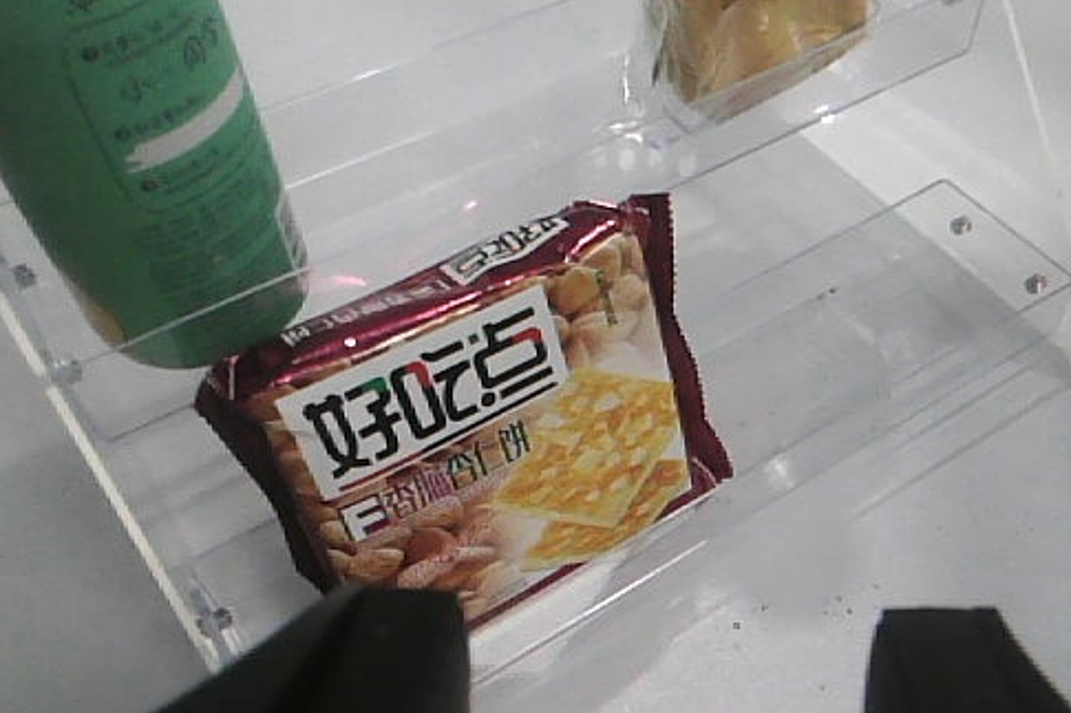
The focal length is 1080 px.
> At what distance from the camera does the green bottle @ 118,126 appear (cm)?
25.7 cm, roughly.
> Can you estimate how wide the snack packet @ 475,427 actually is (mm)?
Best guess: 136 mm.
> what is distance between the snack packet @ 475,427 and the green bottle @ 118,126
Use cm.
approx 11.9 cm
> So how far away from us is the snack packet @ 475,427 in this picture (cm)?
31.9 cm.
